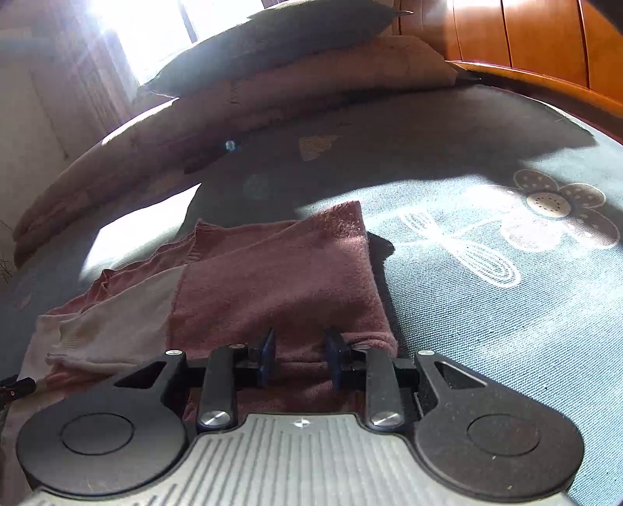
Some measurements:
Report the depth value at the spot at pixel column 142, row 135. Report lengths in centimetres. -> ~69.9 centimetres
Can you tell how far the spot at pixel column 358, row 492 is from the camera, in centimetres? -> ~3.7 centimetres
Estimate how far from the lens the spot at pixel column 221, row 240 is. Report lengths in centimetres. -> ~30.0 centimetres
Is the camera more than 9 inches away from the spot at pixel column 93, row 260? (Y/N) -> Y
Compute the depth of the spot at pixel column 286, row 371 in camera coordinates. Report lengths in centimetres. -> ~15.6 centimetres
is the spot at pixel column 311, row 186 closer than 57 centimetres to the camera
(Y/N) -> Y
